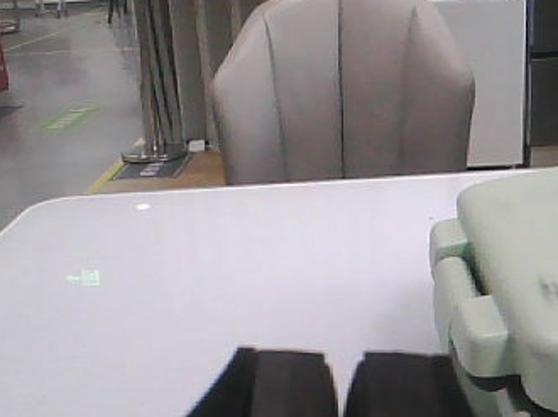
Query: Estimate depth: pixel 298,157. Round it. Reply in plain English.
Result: Looks like 66 in.
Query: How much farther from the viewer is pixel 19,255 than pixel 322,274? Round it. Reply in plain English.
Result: 4 in behind.
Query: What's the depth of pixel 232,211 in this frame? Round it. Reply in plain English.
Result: Looks like 34 in.
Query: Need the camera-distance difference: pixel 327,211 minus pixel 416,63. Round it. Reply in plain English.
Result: -28 in, approximately.
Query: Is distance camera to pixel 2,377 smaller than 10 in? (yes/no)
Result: No
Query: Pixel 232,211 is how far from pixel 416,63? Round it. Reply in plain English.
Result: About 32 in apart.
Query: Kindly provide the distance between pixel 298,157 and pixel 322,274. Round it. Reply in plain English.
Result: About 40 in apart.
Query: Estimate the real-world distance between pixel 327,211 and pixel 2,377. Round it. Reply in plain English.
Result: They're about 15 in apart.
